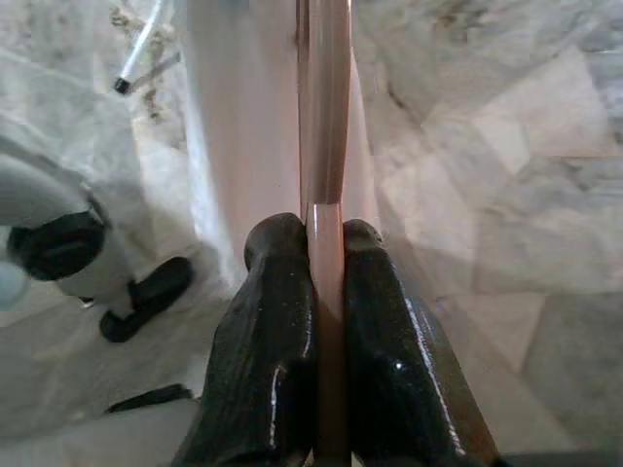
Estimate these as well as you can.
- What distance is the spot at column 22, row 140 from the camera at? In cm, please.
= 85.2
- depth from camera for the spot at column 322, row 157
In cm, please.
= 7.4
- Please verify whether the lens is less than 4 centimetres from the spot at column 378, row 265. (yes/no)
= no
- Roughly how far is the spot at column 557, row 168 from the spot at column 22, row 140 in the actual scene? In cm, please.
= 117.3
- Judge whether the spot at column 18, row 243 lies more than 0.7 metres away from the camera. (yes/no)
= no
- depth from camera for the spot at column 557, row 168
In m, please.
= 0.869
